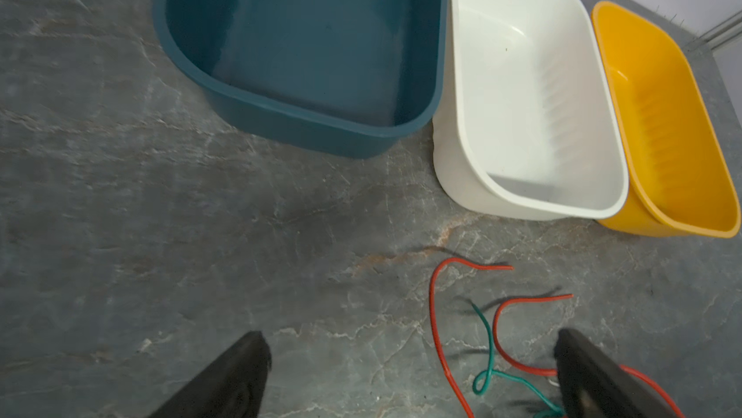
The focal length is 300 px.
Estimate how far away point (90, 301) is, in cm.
15.6
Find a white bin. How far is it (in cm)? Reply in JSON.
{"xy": [529, 156], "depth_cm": 30.3}
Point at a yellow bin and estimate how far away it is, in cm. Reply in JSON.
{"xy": [682, 194], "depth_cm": 34.2}
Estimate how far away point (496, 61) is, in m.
0.33
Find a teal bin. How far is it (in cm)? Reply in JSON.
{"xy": [301, 11], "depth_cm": 25.3}
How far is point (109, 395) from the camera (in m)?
0.15
